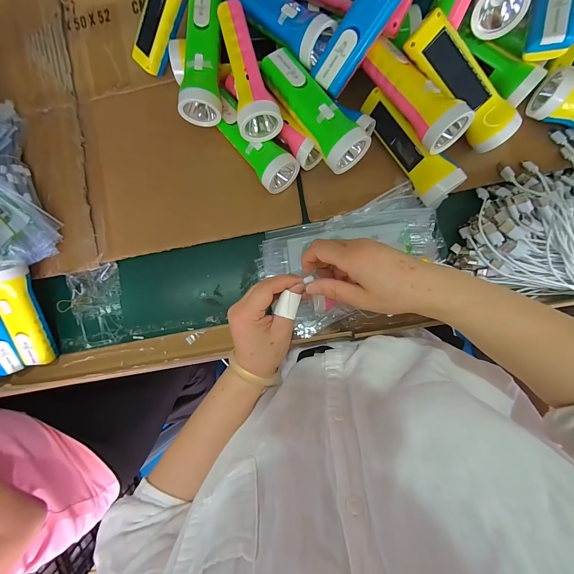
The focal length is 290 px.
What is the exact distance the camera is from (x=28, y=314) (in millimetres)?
428

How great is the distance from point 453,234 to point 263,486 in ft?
1.273

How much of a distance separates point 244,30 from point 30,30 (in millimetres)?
362

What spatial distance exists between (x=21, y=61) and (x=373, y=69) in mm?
533

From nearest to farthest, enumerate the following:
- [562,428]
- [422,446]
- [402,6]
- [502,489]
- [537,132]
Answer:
1. [502,489]
2. [422,446]
3. [562,428]
4. [402,6]
5. [537,132]

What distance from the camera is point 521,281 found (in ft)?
1.220

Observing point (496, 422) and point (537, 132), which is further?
point (537, 132)

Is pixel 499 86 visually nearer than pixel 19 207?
Yes

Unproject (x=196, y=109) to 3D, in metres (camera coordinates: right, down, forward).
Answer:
(-0.117, -0.231, 0.373)

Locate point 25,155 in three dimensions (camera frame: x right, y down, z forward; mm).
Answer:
(-400, -201, 440)

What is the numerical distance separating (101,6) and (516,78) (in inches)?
23.15

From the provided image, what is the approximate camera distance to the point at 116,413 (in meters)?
0.718

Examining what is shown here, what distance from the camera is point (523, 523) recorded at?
0.538 ft

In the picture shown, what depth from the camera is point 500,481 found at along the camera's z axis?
0.598ft

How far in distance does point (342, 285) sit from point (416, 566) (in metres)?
0.209

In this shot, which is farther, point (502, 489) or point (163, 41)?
point (163, 41)

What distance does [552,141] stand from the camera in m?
0.374

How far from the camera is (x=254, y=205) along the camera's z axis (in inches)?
16.62

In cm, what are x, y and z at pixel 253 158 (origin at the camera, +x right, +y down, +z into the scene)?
(-4.4, -17.1, 38.3)

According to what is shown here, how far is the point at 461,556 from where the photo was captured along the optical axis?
0.527 ft

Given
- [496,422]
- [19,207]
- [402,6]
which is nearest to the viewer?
[496,422]

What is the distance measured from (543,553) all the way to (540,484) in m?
0.042

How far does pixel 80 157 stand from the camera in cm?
44.4
